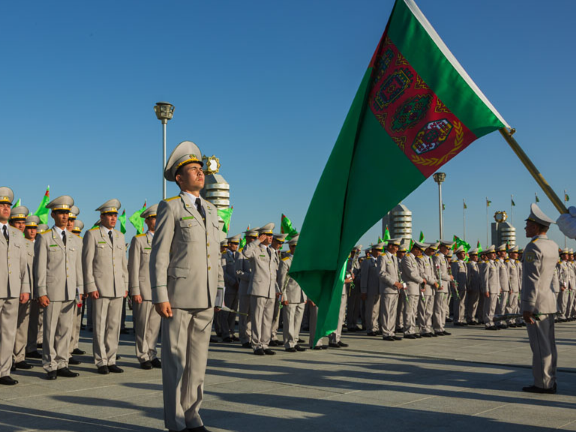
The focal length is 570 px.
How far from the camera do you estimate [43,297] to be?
24.4ft

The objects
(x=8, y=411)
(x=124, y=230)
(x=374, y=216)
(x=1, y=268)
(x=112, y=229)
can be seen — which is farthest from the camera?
(x=124, y=230)

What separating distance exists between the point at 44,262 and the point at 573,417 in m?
6.54

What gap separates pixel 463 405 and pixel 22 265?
18.7 ft

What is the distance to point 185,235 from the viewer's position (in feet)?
15.8

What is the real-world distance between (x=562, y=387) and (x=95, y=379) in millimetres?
5892

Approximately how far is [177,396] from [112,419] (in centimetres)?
100

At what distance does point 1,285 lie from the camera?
22.9 ft

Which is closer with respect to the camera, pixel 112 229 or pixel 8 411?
pixel 8 411

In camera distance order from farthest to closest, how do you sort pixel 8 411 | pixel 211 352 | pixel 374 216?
pixel 211 352
pixel 8 411
pixel 374 216

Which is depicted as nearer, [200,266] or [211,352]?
[200,266]

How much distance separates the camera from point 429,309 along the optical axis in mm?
14105

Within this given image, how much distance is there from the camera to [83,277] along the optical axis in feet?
26.2

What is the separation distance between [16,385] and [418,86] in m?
5.72

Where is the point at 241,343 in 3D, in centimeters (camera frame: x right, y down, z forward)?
(-98, 265, 1174)

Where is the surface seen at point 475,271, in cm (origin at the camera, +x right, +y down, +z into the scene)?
(580, 172, 1797)

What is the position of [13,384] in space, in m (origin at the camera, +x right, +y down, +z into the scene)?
(-3.35, 2.06, 6.72)

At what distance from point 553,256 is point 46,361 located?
6581mm

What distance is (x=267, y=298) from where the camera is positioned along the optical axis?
10.5 m

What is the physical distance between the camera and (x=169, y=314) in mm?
4594

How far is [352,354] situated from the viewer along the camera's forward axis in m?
10.2

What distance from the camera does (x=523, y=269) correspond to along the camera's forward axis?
7090 millimetres
